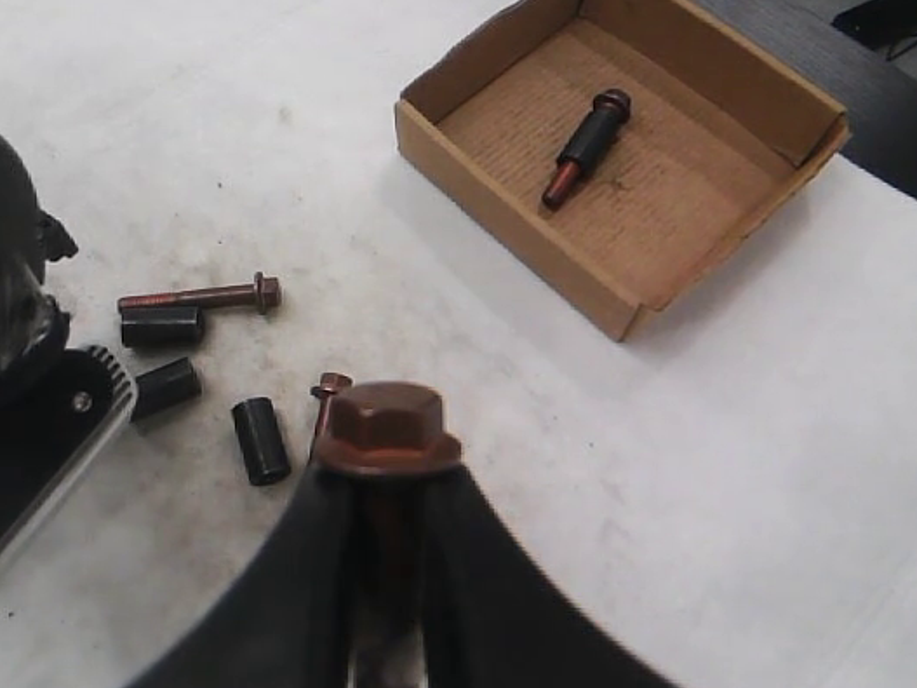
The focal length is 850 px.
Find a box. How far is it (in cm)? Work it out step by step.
Pixel: (508, 234)
Edge pixels: (509, 248), (711, 15)
Span in pixels = sqrt((711 - 509)**2 + (248 - 15)**2) = 308 px
Physical span ~ 15.9 cm
Depth = focal length * physical span / span in pixels = 850 * 15.9 / 308 = 43.9 cm
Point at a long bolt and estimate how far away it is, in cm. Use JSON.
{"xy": [202, 295], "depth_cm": 39.4}
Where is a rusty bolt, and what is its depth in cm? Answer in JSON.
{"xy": [381, 431], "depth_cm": 10.9}
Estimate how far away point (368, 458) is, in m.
0.108
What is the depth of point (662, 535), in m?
0.356
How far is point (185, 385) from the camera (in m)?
0.370
